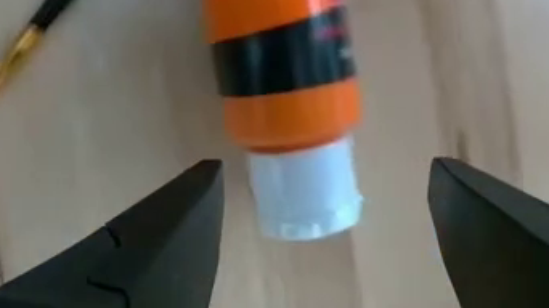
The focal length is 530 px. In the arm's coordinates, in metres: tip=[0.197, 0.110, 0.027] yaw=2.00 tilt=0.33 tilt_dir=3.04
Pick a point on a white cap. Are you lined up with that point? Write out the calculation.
White cap: at (300, 180)
Spot straight below the gripper: (324, 170)
Offset right in the picture ≈ -0.005 m
Offset up in the picture ≈ -0.002 m
Picture right, in the arm's axes = (cos(yaw), sin(yaw)) = (cos(2.00), sin(2.00)) = (-0.416, 0.909)
Picture up, in the arm's axes = (-sin(yaw), cos(yaw)) = (-0.909, -0.416)
Move = offset right × picture right + offset up × picture up = -0.005 × (-0.416, 0.909) + (-0.002) × (-0.909, -0.416) = (0.004, -0.004) m
New position = tip + move = (0.197, 0.110) + (0.004, -0.004) = (0.201, 0.106) m
Length of the move = √(0.004² + (-0.004)²) = 0.006 m
Lined up (within 0.02 m)? 0.006 < 0.02, so yes
